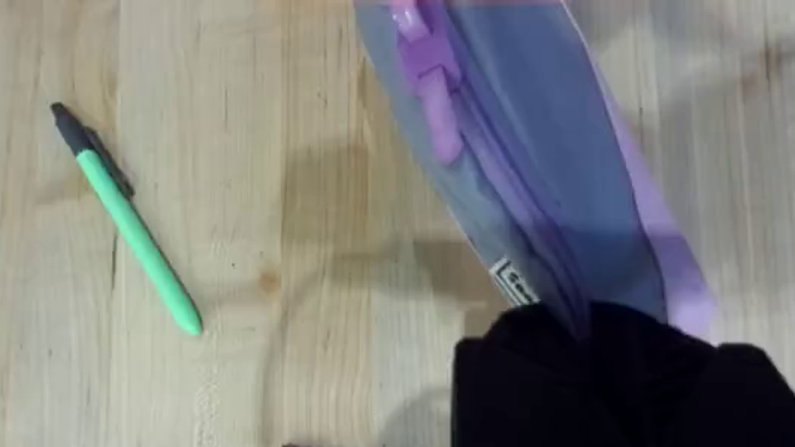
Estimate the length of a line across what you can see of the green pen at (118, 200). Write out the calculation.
Real size: about 14.6 cm
Endpoints: (60, 103), (199, 333)
Size in pixels = sqrt((199 - 60)^2 + (333 - 103)^2) = 269 px
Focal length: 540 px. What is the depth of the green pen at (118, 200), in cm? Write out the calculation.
Depth = focal length * real size / size in pixels = 540 * 14.6 / 269 = 29.3 cm
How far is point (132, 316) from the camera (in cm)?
28.2
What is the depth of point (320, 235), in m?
0.277
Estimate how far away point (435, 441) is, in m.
0.262
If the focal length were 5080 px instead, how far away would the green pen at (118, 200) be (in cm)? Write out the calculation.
Depth = focal length * real size / size in pixels = 5080 * 14.6 / 269 = 275.7 cm
